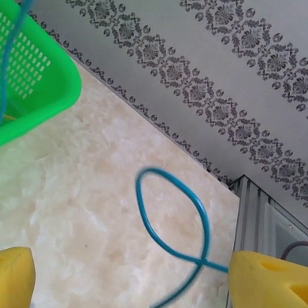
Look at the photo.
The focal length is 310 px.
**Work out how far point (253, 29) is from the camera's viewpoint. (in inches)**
20.2 inches.

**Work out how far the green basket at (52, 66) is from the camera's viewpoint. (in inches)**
14.6 inches.

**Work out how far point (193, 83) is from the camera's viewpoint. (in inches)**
23.4 inches.

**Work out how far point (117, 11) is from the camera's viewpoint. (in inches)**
22.1 inches.

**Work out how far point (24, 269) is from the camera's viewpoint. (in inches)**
3.3 inches.

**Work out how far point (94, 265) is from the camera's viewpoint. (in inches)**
13.6 inches.

